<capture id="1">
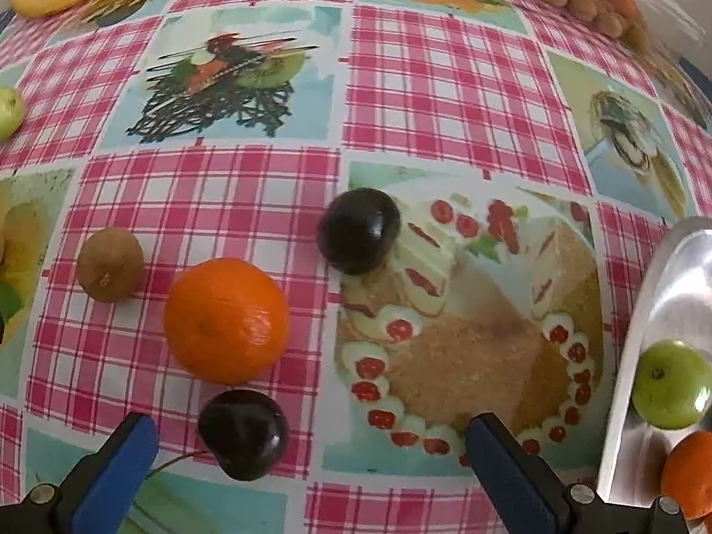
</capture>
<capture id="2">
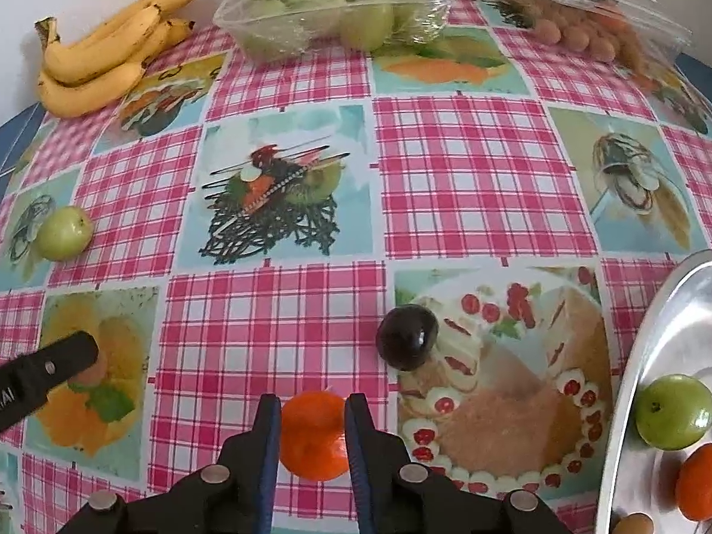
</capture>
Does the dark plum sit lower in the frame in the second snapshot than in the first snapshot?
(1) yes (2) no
1
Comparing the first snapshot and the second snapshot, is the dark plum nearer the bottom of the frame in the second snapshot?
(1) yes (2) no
1
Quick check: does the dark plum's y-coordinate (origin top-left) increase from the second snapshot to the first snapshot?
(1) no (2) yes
1
